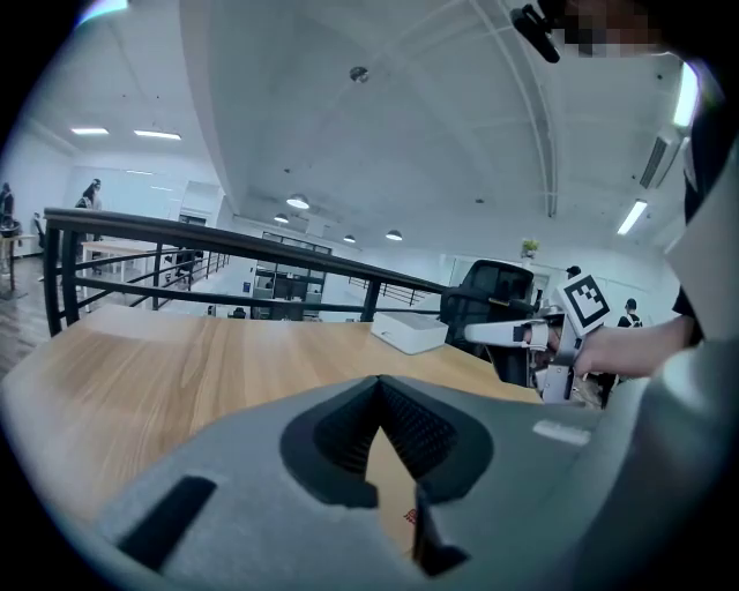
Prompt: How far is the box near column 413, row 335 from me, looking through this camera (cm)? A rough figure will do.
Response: around 53cm

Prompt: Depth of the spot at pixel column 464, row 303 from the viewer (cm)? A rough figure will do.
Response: around 81cm

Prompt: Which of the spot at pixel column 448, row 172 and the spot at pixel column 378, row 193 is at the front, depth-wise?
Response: the spot at pixel column 448, row 172

